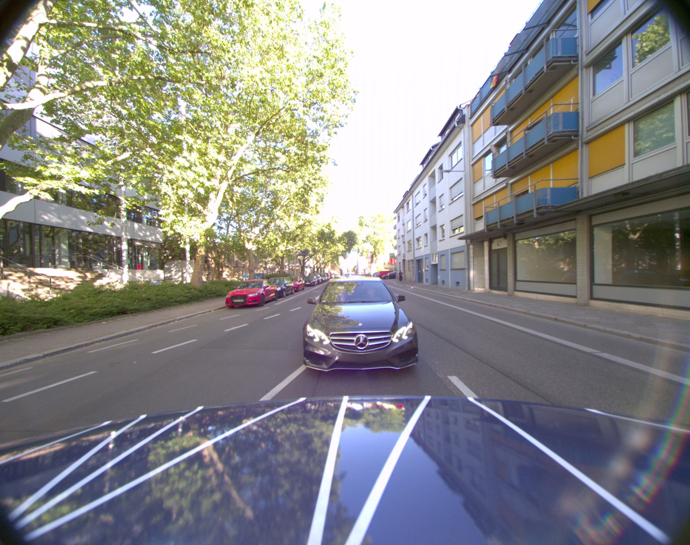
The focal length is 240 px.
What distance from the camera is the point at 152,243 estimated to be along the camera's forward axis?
87.7 feet

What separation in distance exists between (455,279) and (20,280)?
26.5 metres

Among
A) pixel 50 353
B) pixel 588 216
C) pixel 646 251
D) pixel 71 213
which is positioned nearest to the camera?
pixel 50 353

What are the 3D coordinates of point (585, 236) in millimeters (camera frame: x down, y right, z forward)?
(-1433, 8793, 8896)

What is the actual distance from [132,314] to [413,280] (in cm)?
3083

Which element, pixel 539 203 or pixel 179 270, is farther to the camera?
pixel 179 270

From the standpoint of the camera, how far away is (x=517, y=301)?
11.7 m

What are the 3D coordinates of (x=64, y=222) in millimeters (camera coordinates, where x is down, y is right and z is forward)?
(-3975, -21328, 18331)

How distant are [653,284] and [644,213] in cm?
943

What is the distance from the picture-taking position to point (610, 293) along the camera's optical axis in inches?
322

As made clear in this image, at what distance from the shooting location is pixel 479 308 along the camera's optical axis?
35.8 feet

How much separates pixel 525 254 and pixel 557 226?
2786 mm

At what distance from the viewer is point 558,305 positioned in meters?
10.0

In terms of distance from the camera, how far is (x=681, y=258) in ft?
48.2

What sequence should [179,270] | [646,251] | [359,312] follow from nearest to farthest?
[359,312], [646,251], [179,270]

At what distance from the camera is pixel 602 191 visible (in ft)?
27.4

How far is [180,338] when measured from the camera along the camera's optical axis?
6.98m

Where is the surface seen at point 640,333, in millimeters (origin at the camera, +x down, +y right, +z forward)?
(1409, 7169, 5904)

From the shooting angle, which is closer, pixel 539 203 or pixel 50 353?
pixel 50 353

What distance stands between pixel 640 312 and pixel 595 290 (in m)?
1.50

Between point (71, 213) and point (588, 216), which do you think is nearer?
point (588, 216)

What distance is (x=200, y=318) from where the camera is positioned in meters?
10.5

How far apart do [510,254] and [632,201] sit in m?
5.80
